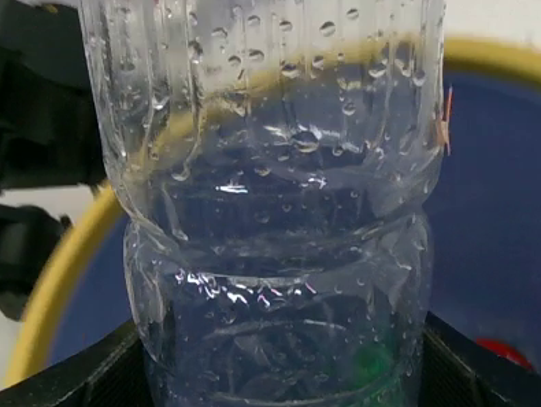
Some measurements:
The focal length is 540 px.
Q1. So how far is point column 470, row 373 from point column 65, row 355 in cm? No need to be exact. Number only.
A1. 18

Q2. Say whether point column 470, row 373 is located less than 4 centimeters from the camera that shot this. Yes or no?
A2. no

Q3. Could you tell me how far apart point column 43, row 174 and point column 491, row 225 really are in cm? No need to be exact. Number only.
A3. 26

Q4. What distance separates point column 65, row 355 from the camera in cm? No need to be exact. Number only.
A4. 22

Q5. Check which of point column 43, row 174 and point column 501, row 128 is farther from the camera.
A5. point column 43, row 174

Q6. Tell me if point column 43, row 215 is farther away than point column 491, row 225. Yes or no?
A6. yes

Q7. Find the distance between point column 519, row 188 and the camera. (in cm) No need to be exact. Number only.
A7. 22

